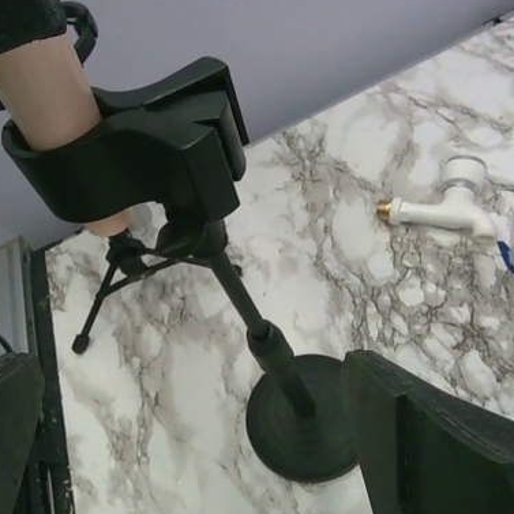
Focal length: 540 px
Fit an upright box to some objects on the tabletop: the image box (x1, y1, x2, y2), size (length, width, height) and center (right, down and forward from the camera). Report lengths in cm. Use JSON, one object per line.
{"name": "white pipe fitting", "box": [376, 157, 496, 240], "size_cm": [10.3, 7.2, 3.6], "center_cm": [17.5, -5.4, 53.1]}

